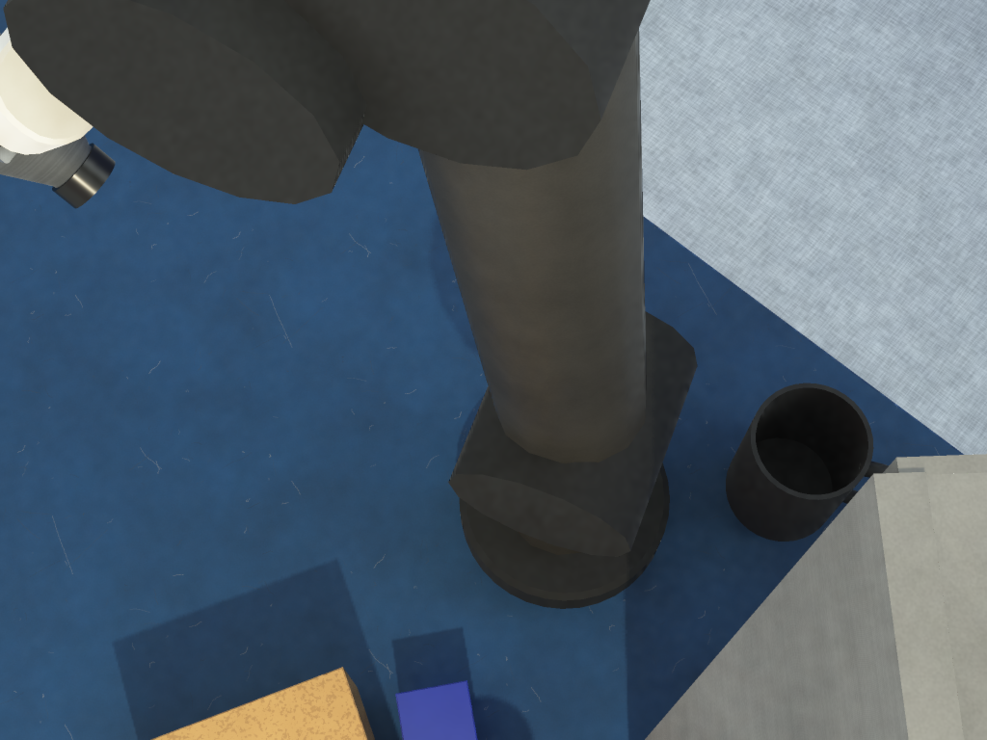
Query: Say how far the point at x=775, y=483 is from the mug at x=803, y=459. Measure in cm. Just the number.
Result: 11.7
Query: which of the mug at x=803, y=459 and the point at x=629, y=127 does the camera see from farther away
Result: mug at x=803, y=459
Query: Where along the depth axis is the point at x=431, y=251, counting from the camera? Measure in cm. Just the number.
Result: 101.3
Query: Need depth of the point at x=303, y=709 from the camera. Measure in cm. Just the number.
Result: 81.9
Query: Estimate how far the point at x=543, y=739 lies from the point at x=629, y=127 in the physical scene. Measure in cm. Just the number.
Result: 52.6
